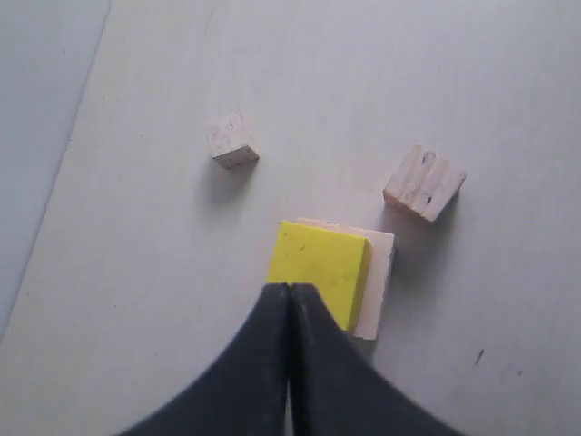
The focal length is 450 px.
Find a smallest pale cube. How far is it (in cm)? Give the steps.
Location: (229, 136)
Endpoints: (222, 118), (237, 164)
Size in the image = √((237 - 222)² + (164 - 118)²) = 48 px
Physical size ≈ 5.0 cm
Distance = focal length × physical size / size in the image = 450 × 5.0 / 48 = 46.9 cm
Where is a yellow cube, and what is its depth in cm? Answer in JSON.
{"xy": [328, 259], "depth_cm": 28.9}
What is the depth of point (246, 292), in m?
0.442
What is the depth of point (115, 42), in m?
0.544
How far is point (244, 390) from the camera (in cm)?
7.0
